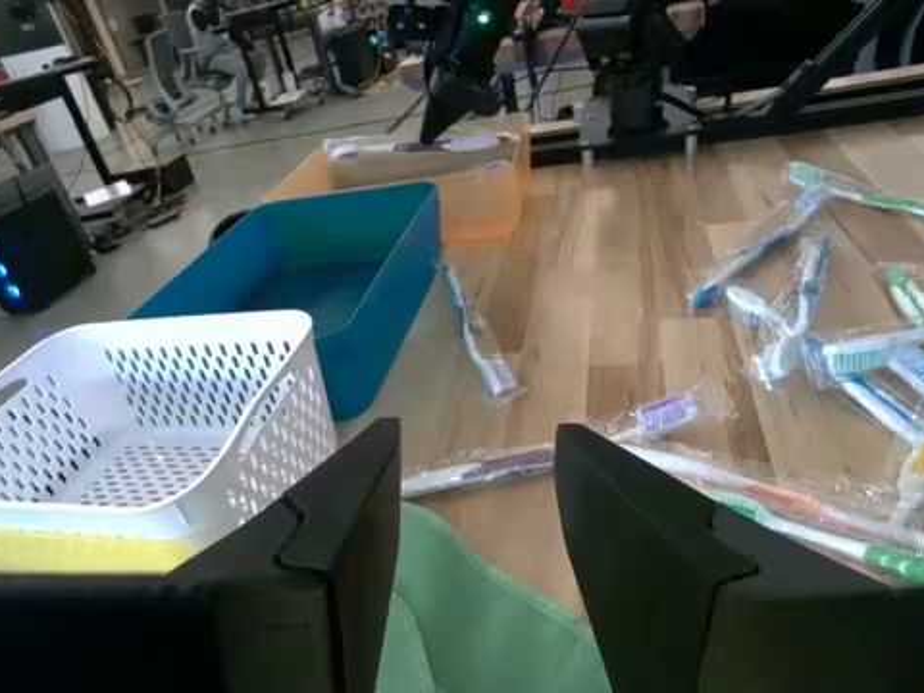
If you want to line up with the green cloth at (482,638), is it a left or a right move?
Right
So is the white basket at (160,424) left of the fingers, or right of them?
Left
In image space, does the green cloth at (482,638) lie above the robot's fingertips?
No
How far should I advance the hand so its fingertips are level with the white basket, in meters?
Around 0.280 m
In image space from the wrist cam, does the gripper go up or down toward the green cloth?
Down
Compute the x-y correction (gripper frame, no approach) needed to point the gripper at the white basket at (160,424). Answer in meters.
0.189 m left and 0.134 m down
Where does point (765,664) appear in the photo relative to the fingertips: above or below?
Below
